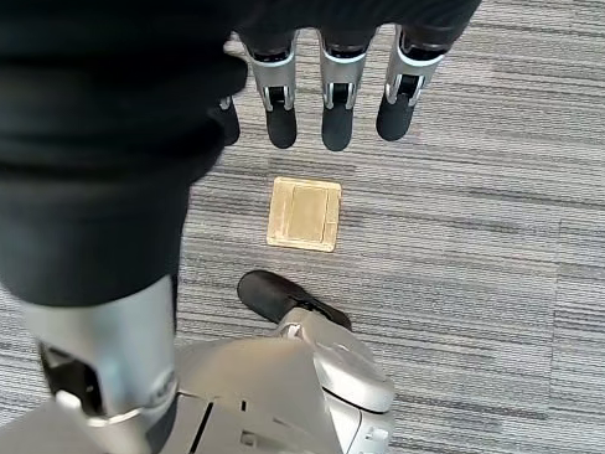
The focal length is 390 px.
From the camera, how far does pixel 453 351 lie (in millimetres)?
563

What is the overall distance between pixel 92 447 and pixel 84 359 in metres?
0.039

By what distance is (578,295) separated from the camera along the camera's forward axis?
55.9 cm

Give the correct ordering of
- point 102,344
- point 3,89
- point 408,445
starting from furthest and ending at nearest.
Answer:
point 408,445
point 102,344
point 3,89

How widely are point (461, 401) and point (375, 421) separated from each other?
31.5 cm

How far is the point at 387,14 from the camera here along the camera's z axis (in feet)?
0.264

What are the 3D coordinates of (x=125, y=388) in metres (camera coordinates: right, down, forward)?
(-0.036, 0.033, 0.079)

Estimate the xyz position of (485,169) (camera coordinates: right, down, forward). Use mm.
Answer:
(268, -84, 573)

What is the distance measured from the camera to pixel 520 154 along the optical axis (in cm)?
57.1

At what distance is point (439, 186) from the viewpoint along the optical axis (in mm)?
575

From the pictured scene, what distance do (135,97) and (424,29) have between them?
0.272 ft

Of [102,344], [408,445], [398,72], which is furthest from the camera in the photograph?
[408,445]

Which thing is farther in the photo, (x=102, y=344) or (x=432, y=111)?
(x=432, y=111)

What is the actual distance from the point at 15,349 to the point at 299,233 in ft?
1.527

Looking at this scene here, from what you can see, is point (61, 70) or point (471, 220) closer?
point (61, 70)

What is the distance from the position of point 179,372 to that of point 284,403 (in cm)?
4.6

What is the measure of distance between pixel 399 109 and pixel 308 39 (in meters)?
0.500

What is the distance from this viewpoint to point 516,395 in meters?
0.555

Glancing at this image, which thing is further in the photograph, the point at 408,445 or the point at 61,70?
the point at 408,445

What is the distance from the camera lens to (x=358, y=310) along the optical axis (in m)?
0.572

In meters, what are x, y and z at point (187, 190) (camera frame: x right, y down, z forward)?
(-0.020, -0.006, 0.068)

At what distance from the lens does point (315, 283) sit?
0.576m

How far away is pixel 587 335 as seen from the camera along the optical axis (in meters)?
0.555
